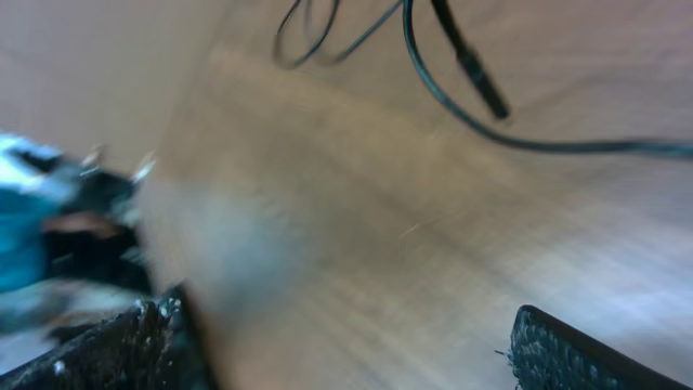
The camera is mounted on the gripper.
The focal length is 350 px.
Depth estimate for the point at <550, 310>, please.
Roughly 9 inches
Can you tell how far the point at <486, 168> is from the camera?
Roughly 11 inches
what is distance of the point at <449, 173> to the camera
Roughly 12 inches
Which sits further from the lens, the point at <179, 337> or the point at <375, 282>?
The point at <179, 337>
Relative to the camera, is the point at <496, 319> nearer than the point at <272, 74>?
Yep
